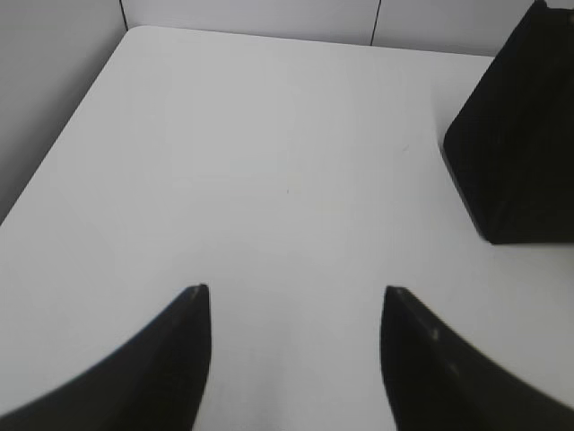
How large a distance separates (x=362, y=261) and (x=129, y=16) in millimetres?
546

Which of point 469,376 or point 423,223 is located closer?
point 469,376

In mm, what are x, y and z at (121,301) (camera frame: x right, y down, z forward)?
(-139, 84, 373)

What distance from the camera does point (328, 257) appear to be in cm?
41.8

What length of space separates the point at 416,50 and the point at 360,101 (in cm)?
17.8

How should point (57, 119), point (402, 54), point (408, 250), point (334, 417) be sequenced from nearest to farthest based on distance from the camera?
point (334, 417), point (408, 250), point (57, 119), point (402, 54)

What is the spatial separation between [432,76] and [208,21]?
35.4cm

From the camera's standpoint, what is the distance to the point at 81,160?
0.481 m

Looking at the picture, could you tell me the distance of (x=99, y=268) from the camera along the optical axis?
1.288 feet

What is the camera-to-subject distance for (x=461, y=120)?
0.492 metres

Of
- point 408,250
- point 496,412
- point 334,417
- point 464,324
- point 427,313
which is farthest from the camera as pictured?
point 408,250

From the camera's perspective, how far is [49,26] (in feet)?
1.710

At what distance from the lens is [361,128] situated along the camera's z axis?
0.554 metres

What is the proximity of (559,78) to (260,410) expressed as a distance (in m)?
0.343

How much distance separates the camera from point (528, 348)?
1.217ft

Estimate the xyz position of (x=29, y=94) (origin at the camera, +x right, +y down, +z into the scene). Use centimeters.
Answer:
(-28.7, -11.8, 49.7)

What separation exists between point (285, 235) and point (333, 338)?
111 millimetres

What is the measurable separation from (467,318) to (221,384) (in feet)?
0.708

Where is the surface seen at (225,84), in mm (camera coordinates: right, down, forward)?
(-83, -157, 598)

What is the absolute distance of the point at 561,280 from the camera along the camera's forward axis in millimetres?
420

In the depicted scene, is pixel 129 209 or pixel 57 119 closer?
pixel 129 209

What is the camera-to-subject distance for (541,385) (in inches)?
13.82

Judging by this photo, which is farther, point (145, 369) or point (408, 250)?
point (408, 250)
